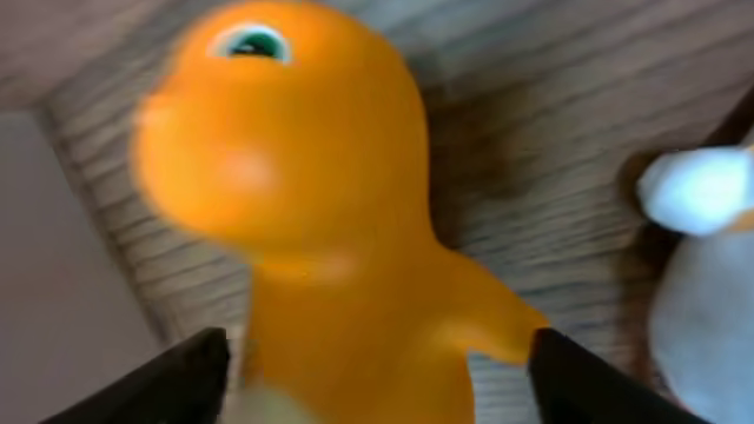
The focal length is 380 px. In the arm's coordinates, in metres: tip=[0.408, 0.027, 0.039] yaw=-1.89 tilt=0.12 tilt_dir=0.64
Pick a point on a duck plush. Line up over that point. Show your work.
Duck plush: pixel (698, 181)
Going straight down, the gripper lands at: (372, 350)
Error right in the picture ≈ 0.077 m
Error up in the picture ≈ 0.040 m
Picture right, in the arm's axes = (cos(yaw), sin(yaw)) = (cos(-1.89), sin(-1.89)) = (-0.314, -0.949)
Picture up, in the arm's axes = (-sin(yaw), cos(yaw)) = (0.949, -0.314)
Move = error right * picture right + error up * picture up = 0.077 * (-0.314, -0.949) + 0.040 * (0.949, -0.314) = (0.014, -0.086) m
Goal = tip + move = (0.408, 0.027) + (0.014, -0.086) = (0.422, -0.059) m
Distance to move = sqrt(0.014^2 + (-0.086)^2) = 0.087 m
Lined up before moving (within 0.02 m)? 0.087 >= 0.02, so no
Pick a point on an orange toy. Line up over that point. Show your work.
Orange toy: pixel (280, 159)
Going straight down, the gripper lands at: (372, 350)
Error right in the picture ≈ -0.014 m
Error up in the picture ≈ 0.051 m
Picture right, in the arm's axes = (cos(yaw), sin(yaw)) = (cos(-1.89), sin(-1.89)) = (-0.314, -0.949)
Picture up, in the arm's axes = (-sin(yaw), cos(yaw)) = (0.949, -0.314)
Move = error right * picture right + error up * picture up = -0.014 * (-0.314, -0.949) + 0.051 * (0.949, -0.314) = (0.053, -0.003) m
Goal = tip + move = (0.408, 0.027) + (0.053, -0.003) = (0.461, 0.024) m
Distance to move = sqrt(0.053^2 + (-0.003)^2) = 0.053 m
Lined up before moving (within 0.02 m)? 0.053 >= 0.02, so no
